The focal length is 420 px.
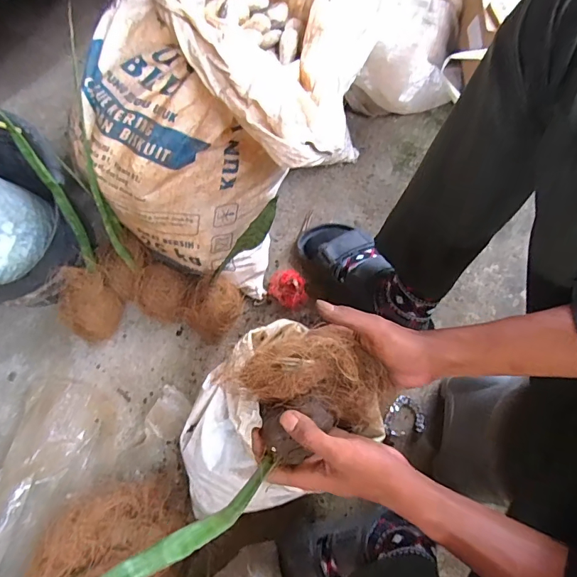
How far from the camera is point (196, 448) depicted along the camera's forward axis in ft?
1.796

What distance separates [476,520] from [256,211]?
1.471ft

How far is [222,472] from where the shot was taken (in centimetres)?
53.2

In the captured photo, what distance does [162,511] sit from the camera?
1.830ft

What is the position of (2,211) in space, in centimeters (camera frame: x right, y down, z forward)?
(-36.1, -9.7, 52.6)

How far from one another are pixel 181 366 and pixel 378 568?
15.50 inches

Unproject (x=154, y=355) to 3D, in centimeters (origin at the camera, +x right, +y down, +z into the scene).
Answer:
(-21.9, 11.0, 68.1)

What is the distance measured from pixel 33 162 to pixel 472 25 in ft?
2.416

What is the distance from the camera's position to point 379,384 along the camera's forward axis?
405 millimetres

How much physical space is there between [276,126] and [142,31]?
0.236 meters

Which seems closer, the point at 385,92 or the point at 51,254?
the point at 51,254

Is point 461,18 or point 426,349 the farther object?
point 461,18

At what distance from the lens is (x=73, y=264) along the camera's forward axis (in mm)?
618

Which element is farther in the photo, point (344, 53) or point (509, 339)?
point (344, 53)

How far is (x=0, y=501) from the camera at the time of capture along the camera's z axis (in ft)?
1.746

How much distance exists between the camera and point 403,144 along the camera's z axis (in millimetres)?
770

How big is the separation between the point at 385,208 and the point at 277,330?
331 mm

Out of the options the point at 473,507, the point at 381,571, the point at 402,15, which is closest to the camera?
the point at 473,507

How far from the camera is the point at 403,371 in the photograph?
1.308 feet

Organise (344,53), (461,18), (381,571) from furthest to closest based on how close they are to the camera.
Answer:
(461,18)
(344,53)
(381,571)

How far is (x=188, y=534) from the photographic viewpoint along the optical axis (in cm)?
34.9

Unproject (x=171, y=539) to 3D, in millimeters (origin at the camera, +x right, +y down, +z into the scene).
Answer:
(-97, 207, 344)

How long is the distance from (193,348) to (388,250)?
1.145 ft
